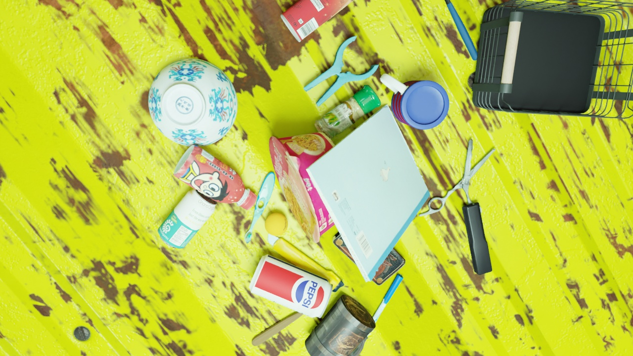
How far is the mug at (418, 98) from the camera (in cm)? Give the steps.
Opposite edges: (380, 77), (446, 115)
Real size ≈ 12.2 cm
Size in pixels = √((446 - 380)² + (115 - 77)²) = 76 px
Focal length ≈ 450 px
Depth = focal length × real size / size in pixels = 450 × 12.2 / 76 = 72.2 cm
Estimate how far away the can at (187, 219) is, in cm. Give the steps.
Opposite edges: (205, 196), (166, 244)
Real size ≈ 10.4 cm
Size in pixels = √((205 - 166)² + (244 - 196)²) = 62 px
Depth = focal length × real size / size in pixels = 450 × 10.4 / 62 = 75.5 cm
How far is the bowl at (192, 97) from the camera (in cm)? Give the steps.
Opposite edges: (148, 103), (237, 103)
Real size ≈ 14.1 cm
Size in pixels = 237 - 148 = 89 px
Depth = focal length × real size / size in pixels = 450 × 14.1 / 89 = 71.3 cm
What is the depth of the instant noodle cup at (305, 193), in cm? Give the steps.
Opposite edges: (303, 134), (315, 242)
Real size ≈ 17.0 cm
Size in pixels = √((315 - 303)² + (242 - 134)²) = 109 px
Depth = focal length × real size / size in pixels = 450 × 17.0 / 109 = 70.2 cm
